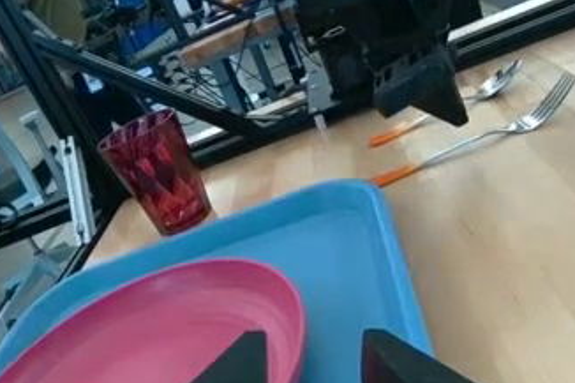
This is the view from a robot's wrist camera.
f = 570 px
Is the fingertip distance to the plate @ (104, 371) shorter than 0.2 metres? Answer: No
